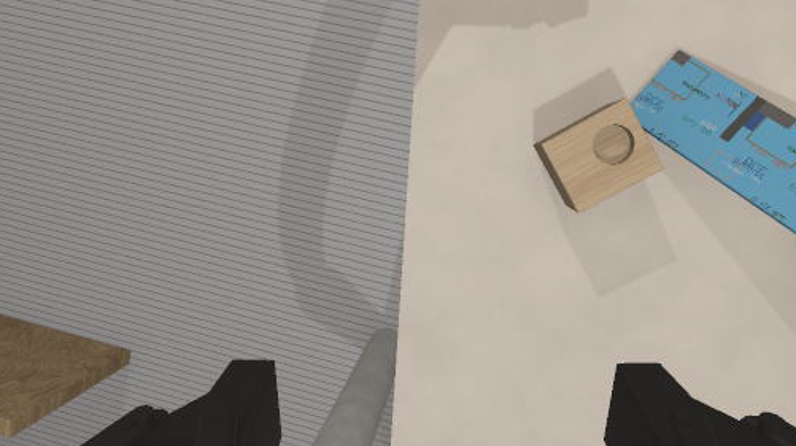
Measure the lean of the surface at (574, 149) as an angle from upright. 90°
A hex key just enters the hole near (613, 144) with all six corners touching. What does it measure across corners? 2.6cm
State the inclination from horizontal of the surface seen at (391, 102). 0°
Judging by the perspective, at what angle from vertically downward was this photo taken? 10°
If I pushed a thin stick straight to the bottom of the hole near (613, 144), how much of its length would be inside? 1.1cm
